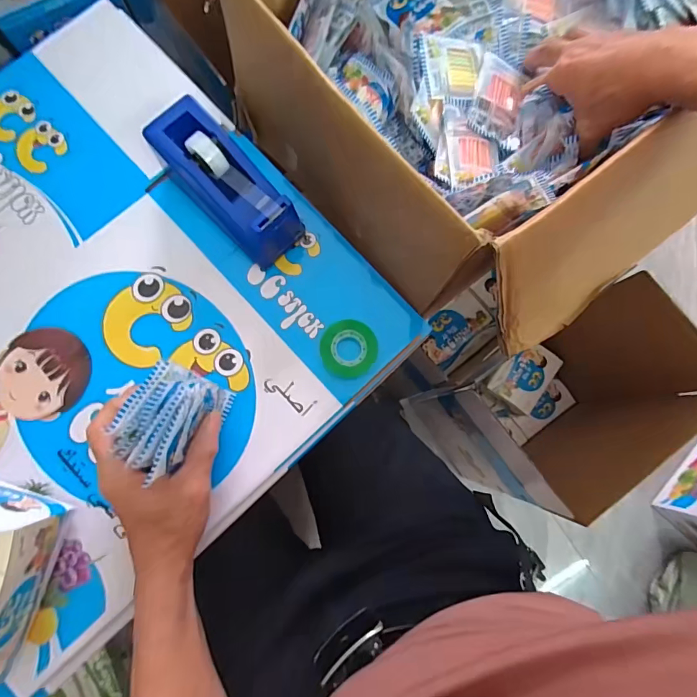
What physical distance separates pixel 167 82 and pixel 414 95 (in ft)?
0.91

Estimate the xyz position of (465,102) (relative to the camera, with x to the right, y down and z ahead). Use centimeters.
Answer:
(12.1, -25.4, 44.1)

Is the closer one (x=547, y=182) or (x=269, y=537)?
(x=547, y=182)

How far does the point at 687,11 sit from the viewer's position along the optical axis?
0.43m

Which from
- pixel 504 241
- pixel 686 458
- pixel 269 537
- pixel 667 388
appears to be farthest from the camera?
pixel 686 458

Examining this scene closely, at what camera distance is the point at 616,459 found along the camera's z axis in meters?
0.76

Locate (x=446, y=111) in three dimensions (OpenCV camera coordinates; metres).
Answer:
(0.100, -0.242, 0.435)

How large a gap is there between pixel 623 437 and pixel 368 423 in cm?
51.7

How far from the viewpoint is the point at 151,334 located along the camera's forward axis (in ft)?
1.37

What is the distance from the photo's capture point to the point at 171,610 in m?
0.33

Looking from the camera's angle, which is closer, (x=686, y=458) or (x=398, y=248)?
(x=398, y=248)

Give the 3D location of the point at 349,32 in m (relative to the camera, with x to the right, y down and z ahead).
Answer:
(0.001, -0.341, 0.461)

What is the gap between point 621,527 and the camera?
1005mm

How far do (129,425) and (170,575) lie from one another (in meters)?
0.12

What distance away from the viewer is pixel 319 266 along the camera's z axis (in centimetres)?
44.1

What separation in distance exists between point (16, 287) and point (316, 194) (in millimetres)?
324

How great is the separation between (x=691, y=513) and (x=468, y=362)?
2.235ft

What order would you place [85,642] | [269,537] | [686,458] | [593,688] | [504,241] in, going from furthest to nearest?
[686,458]
[269,537]
[85,642]
[504,241]
[593,688]

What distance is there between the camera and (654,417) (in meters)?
0.71

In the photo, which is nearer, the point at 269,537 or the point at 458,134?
the point at 458,134

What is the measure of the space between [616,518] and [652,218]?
33.37 inches

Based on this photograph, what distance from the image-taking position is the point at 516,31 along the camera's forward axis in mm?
466

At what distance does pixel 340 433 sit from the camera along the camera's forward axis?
514 millimetres
